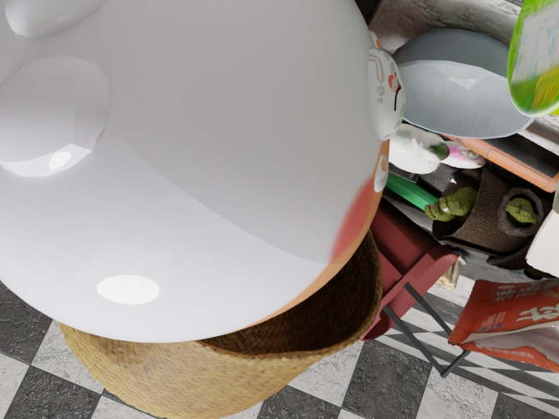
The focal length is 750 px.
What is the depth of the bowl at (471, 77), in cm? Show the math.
Edges: (404, 119), (533, 119)
Real size ≈ 8.8 cm
Size in the image = 533 - 404 = 129 px
Depth = focal length × real size / size in the image = 750 × 8.8 / 129 = 51.2 cm
